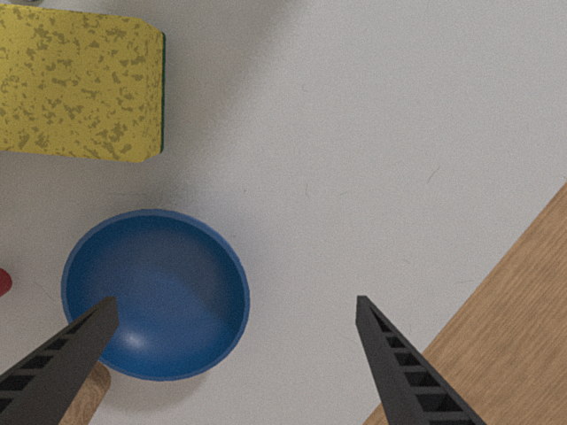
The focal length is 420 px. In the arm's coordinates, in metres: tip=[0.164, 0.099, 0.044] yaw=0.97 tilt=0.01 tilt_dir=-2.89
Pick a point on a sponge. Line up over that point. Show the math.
Sponge: at (81, 84)
Going straight down, the gripper lands at: (258, 199)
Error right in the picture ≈ -0.083 m
Error up in the picture ≈ 0.064 m
Picture right, in the arm's axes = (cos(yaw), sin(yaw)) = (cos(0.97), sin(0.97)) = (0.565, 0.825)
Picture up, in the arm's axes = (-sin(yaw), cos(yaw)) = (-0.825, 0.565)
Move = error right × picture right + error up × picture up = -0.083 × (0.565, 0.825) + 0.064 × (-0.825, 0.565) = (-0.100, -0.032) m
Goal = tip + move = (0.164, 0.099) + (-0.100, -0.032) = (0.064, 0.067) m
Length of the move = √((-0.100)² + (-0.032)²) = 0.105 m
Lined up before the move (within 0.02 m)? 0.105 ≥ 0.02, so no
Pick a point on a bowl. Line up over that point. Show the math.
Bowl: at (160, 292)
Going straight down, the gripper lands at: (258, 199)
Error right in the picture ≈ -0.062 m
Error up in the picture ≈ -0.061 m
Picture right, in the arm's axes = (cos(yaw), sin(yaw)) = (cos(0.97), sin(0.97)) = (0.565, 0.825)
Picture up, in the arm's axes = (-sin(yaw), cos(yaw)) = (-0.825, 0.565)
Move = error right × picture right + error up × picture up = -0.062 × (0.565, 0.825) + (-0.061) × (-0.825, 0.565) = (0.015, -0.086) m
Goal = tip + move = (0.164, 0.099) + (0.015, -0.086) = (0.179, 0.013) m
Length of the move = √(0.015² + (-0.086)²) = 0.087 m
Lined up before the move (within 0.02 m)? 0.087 ≥ 0.02, so no
